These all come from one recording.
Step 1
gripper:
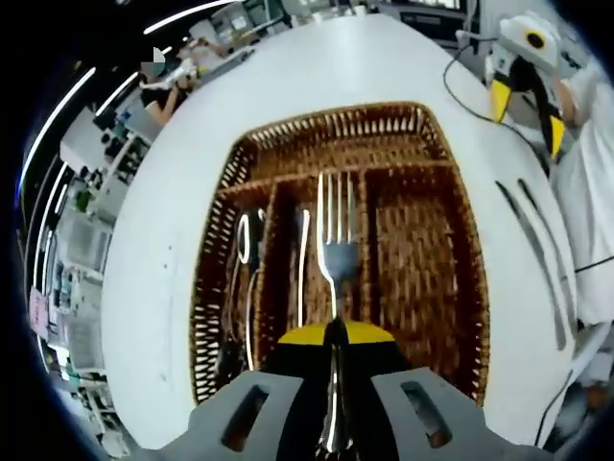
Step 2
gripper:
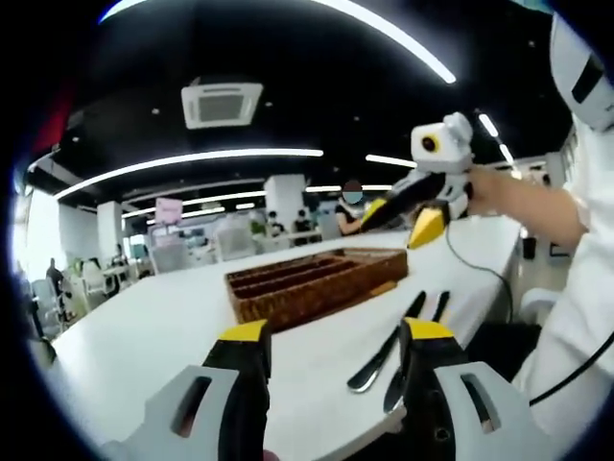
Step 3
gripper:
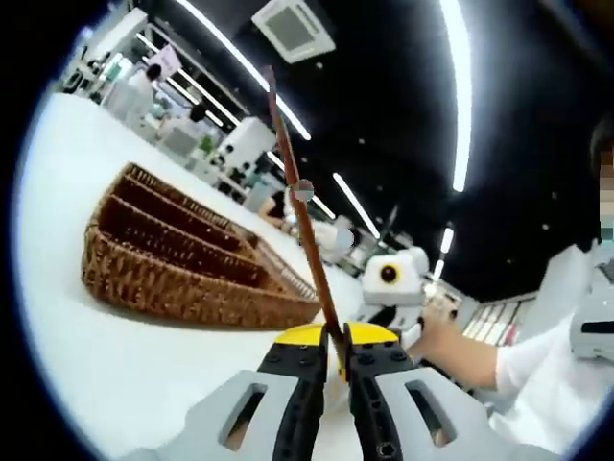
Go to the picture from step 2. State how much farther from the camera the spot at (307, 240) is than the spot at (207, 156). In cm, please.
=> approx. 84.7 cm
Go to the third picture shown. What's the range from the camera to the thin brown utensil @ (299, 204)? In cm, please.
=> approx. 10.4 cm
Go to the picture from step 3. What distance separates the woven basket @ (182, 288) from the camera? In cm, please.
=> approx. 12.6 cm
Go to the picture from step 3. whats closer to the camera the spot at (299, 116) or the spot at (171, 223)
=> the spot at (171, 223)
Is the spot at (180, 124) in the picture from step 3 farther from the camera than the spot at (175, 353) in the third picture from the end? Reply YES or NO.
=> YES
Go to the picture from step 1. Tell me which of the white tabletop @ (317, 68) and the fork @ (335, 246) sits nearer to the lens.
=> the fork
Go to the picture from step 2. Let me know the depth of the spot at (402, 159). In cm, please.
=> approx. 425.2 cm
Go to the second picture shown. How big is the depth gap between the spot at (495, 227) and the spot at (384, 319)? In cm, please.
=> approx. 51.6 cm
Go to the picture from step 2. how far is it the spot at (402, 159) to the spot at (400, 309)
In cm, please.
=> approx. 472.0 cm
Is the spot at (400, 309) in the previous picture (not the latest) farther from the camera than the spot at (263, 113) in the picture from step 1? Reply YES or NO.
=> NO
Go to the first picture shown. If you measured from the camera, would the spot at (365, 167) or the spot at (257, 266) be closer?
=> the spot at (365, 167)
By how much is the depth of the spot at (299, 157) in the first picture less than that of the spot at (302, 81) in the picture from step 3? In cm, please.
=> 200.2 cm
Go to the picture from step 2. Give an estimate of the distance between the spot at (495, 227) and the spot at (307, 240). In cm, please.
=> approx. 295.2 cm
